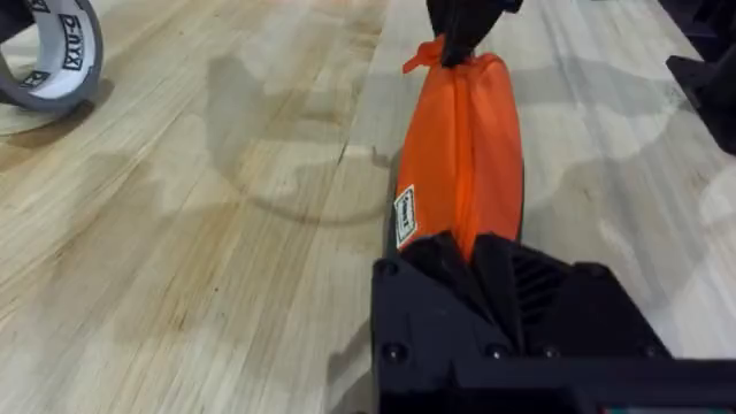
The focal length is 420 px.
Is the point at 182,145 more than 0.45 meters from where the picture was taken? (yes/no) no
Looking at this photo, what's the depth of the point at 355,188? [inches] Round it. I'd say 12 inches.
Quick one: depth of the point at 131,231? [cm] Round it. 26 centimeters from the camera.
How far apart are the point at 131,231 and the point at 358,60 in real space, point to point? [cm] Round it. It's about 28 centimeters.
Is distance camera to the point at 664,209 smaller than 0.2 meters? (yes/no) no
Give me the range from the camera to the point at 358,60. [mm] Maybe 441 millimeters.
